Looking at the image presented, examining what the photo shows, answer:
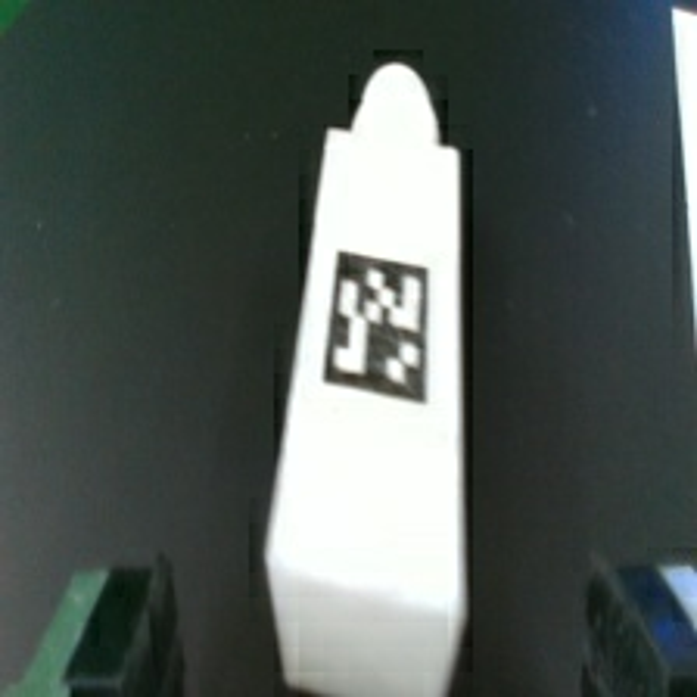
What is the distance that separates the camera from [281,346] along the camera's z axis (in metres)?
0.13

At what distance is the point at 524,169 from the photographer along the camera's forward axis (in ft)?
0.52

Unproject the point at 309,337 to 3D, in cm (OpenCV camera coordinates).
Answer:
(-0.8, -0.1, 9.4)

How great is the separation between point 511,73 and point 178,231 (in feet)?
0.39

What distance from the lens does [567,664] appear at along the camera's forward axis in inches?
3.99

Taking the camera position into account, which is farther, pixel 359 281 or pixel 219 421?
pixel 219 421

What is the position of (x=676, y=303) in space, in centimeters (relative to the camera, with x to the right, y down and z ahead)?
(9.0, -0.6, 13.7)

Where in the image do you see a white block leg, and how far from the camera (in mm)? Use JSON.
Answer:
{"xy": [374, 374], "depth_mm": 91}

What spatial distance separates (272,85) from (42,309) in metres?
0.08

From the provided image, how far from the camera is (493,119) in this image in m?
0.17

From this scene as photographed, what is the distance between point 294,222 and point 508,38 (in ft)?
0.31

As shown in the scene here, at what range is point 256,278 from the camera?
0.463ft

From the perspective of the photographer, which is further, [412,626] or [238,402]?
[238,402]

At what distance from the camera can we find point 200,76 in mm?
176

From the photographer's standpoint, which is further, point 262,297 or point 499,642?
point 262,297

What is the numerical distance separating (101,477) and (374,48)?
12.3cm

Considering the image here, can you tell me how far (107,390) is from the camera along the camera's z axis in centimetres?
12.7

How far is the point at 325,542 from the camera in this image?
0.257 feet
